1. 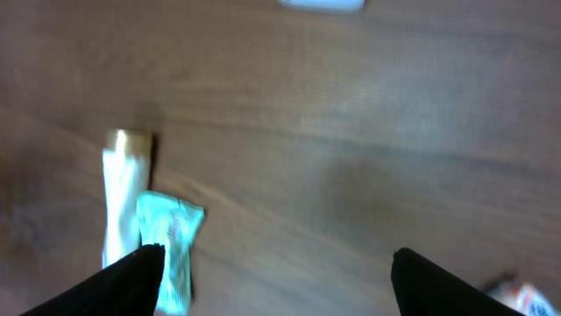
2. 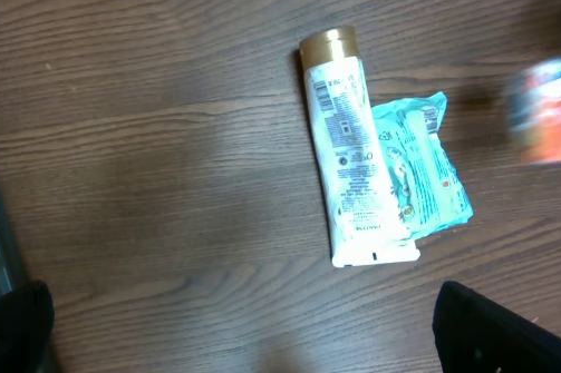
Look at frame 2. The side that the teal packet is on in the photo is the right.
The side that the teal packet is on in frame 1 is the left.
